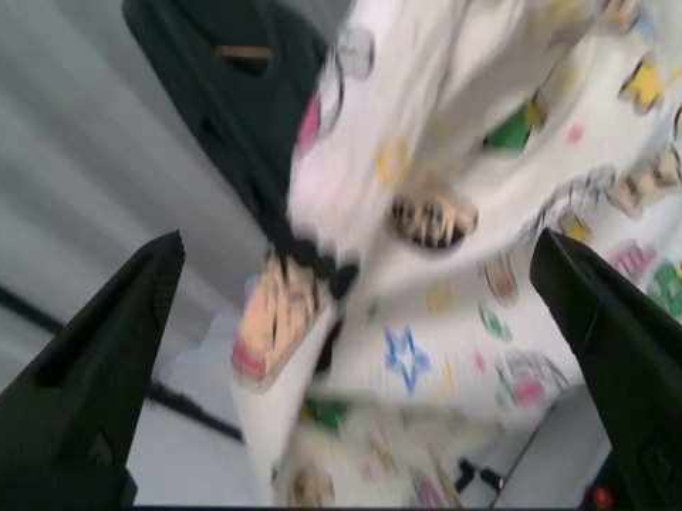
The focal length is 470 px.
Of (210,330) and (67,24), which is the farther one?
(210,330)

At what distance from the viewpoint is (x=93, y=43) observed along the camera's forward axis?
3.281 ft

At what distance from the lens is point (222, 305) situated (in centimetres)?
154.1

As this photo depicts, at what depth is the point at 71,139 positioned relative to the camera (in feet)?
3.484

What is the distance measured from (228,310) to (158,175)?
0.532 metres

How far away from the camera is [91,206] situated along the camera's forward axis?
115.6 centimetres

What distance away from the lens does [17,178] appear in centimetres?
102.1

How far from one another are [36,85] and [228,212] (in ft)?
1.990

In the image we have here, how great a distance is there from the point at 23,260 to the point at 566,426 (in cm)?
124.5

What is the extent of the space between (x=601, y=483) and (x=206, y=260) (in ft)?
3.785

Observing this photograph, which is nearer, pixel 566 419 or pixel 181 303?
pixel 566 419

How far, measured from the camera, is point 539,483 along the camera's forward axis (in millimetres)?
746

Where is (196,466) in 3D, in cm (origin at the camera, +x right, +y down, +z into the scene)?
(-41.4, 60.6, 129.1)

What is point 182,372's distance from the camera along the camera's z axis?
4.972 feet

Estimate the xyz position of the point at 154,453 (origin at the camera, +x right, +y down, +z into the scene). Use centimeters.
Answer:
(-57.2, 60.7, 137.1)

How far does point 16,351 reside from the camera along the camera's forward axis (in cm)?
116.8

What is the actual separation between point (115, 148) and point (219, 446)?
0.869 meters

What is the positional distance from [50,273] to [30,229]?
13.9 cm

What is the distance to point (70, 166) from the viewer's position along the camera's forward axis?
42.55 inches

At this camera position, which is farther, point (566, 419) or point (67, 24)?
point (67, 24)

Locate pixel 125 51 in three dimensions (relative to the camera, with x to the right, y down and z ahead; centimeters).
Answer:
(-50.5, -47.9, 104.9)

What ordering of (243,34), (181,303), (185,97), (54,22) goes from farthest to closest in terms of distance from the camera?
(181,303)
(54,22)
(185,97)
(243,34)

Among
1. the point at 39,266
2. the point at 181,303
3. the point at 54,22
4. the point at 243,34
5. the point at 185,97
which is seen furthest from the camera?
the point at 181,303
